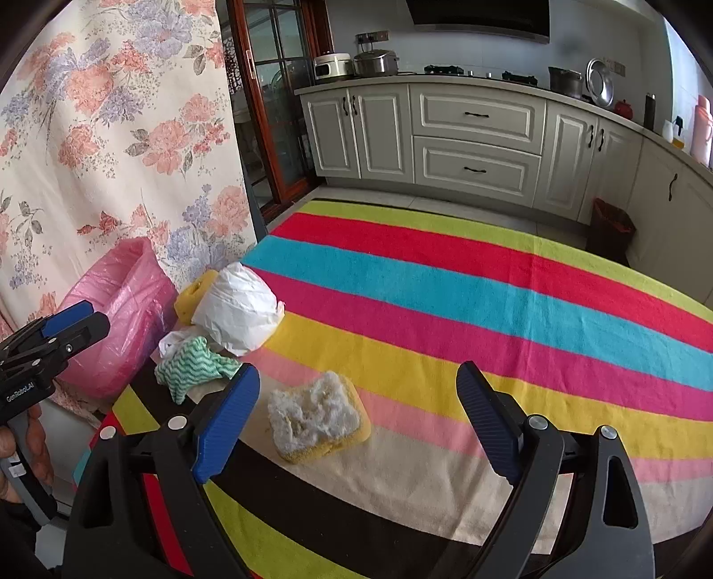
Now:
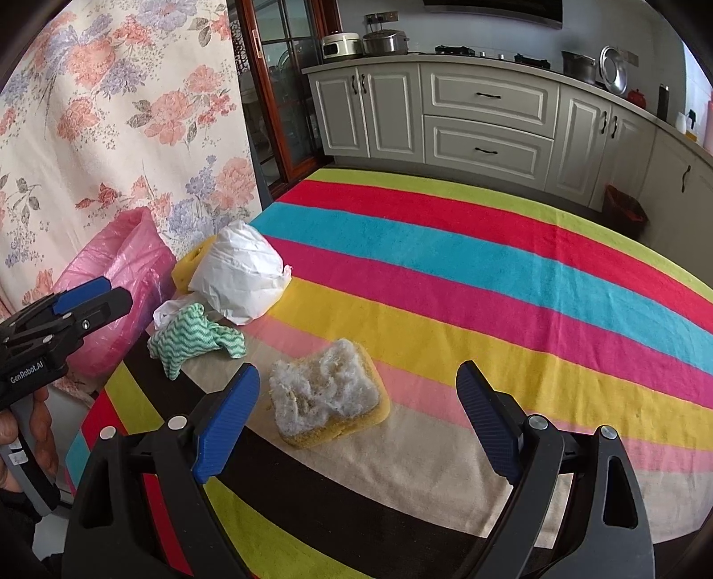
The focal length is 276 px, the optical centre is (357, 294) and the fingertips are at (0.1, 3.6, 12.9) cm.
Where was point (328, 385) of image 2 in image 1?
[317, 411]
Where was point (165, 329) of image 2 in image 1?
[172, 359]
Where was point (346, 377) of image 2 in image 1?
[332, 404]
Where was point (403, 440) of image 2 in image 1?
[383, 457]
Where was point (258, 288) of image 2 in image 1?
[255, 325]
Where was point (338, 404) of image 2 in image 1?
[326, 427]
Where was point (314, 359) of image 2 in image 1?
[306, 388]
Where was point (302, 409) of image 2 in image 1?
[296, 431]
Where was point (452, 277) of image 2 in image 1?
[430, 311]
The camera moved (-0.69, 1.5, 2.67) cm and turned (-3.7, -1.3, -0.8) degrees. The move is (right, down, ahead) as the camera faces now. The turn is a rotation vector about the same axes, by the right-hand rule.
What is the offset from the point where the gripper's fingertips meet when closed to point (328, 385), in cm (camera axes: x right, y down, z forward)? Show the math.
Same point in image 1: (317, 411)
Lens distortion: small
Corrected for the turn = (317, 411) rotated by (3.7, 1.3, 0.8) degrees = (323, 390)
Disparity in x = 323 - 328 = -5 px, too small to triangulate
Depth ≈ 14.2 cm
Right of the camera ≈ -1.6 cm
Down from the camera ≈ 4.9 cm
Offset = (right, down, depth) - fingertips = (-1.6, 4.9, 14.2) - (0.1, 3.6, 12.9) = (-1.7, 1.3, 1.3) cm
Between the fingers? maybe
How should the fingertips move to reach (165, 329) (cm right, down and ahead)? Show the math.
Same point in image 1: (172, 359)
Lens distortion: too large to triangulate
Depth ≈ 18.6 cm
Right of the camera ≈ -15.8 cm
Down from the camera ≈ 2.9 cm
Offset = (right, down, depth) - fingertips = (-15.8, 2.9, 18.6) - (0.1, 3.6, 12.9) = (-15.9, -0.7, 5.7) cm
Between the fingers? no
